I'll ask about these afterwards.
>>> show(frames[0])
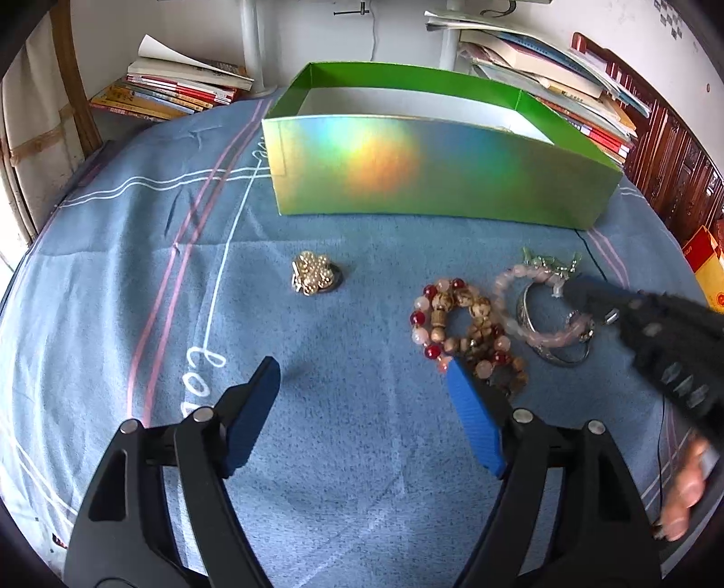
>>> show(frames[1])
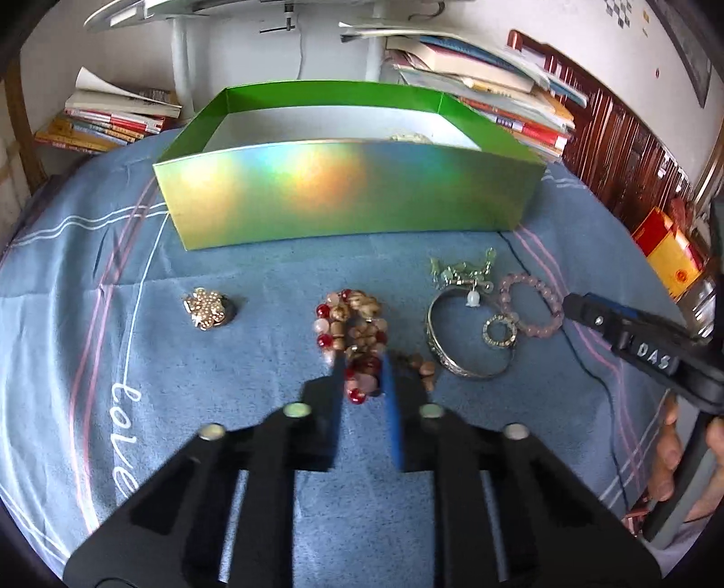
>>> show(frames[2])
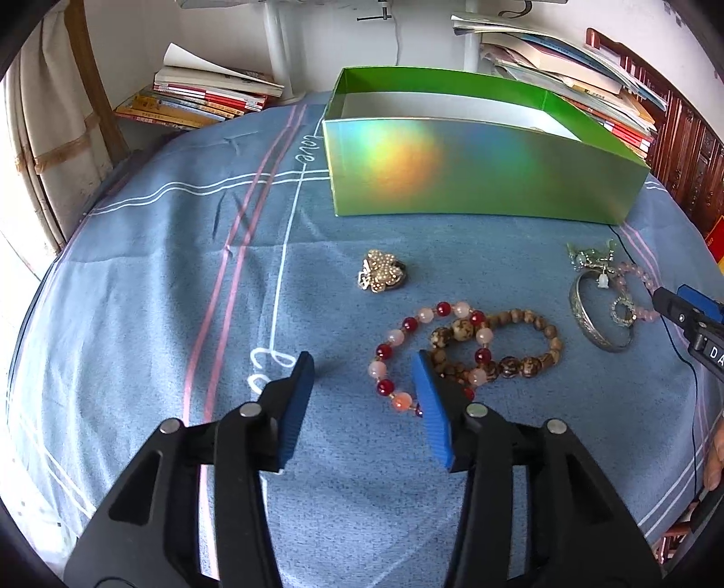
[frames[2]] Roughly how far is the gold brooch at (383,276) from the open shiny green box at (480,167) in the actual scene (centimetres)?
9.5 cm
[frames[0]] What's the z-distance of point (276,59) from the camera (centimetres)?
38.8 cm
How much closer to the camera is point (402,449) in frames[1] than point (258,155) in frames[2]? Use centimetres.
20.4 cm
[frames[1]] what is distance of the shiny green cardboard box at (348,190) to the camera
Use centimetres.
16.2 cm
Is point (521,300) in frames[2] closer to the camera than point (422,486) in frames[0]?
No
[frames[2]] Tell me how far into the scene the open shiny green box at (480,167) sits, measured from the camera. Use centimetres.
15.3 cm
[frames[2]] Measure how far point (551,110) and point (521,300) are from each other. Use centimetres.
30.3 cm
